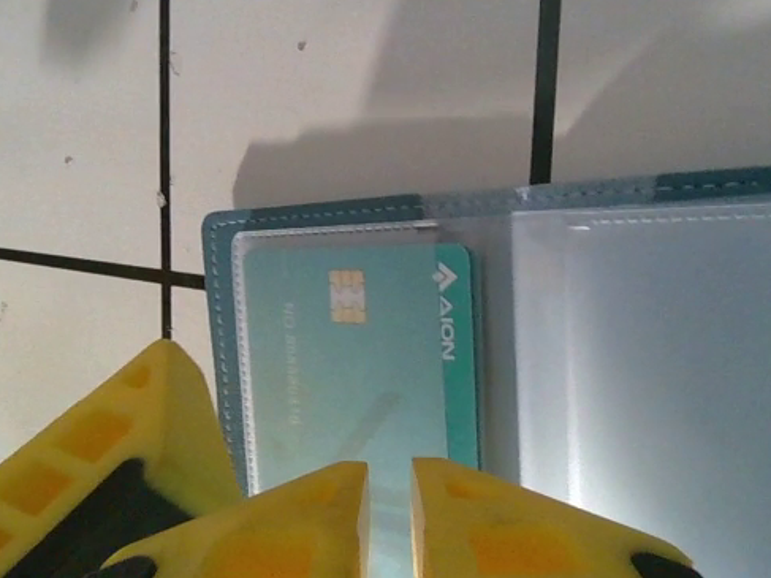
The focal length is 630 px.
**Question:** Which way is the card holder at x=220, y=350, left or right of the gripper jaws? Return JSON.
**Answer:** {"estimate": "left"}

**Question:** how much distance between gripper fingers and the teal credit card at x=360, y=366
Give it in centimeters. Return JSON.
**Answer:** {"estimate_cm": 4.5}

**Question:** Along the approach vector, what's the offset from the TCP to the card holder at x=220, y=350 in centimeters? Return JSON.
**Answer:** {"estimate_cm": 6.4}

